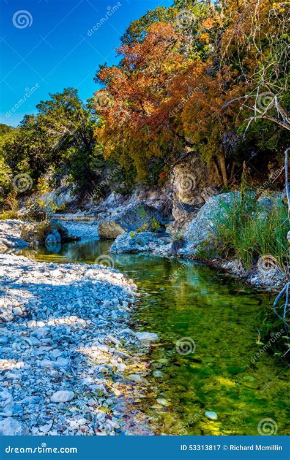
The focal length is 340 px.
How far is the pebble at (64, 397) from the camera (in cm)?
277.0
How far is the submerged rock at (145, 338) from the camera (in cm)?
426.6
